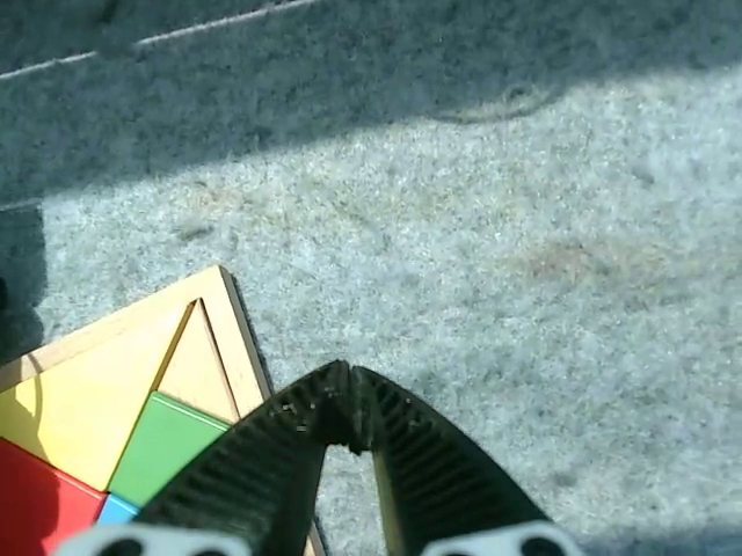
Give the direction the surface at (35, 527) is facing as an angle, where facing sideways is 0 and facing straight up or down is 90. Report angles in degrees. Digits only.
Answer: 89
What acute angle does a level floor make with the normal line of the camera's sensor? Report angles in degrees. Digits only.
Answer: 71
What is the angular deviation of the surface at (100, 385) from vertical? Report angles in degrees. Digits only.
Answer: 90
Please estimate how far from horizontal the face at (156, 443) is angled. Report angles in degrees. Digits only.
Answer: 1
